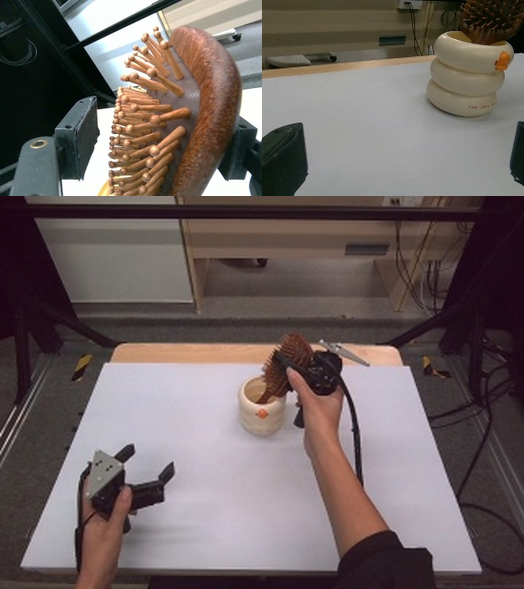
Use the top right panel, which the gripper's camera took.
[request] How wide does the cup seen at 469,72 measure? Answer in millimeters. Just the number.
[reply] 98
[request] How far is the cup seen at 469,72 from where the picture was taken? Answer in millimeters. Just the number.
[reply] 277
